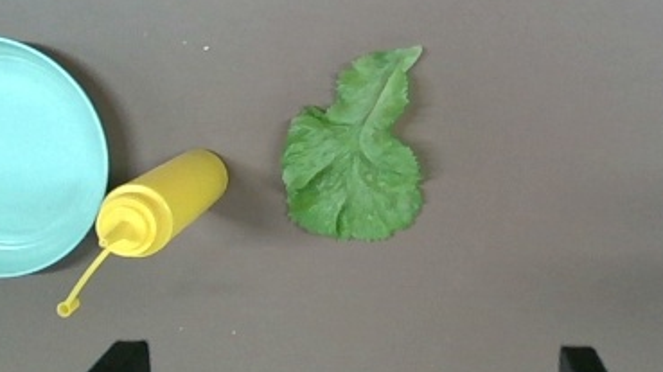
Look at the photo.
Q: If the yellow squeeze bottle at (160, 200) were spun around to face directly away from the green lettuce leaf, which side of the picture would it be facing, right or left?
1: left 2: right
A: 1
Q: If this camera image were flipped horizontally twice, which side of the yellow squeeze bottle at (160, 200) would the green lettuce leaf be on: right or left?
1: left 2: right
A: 2
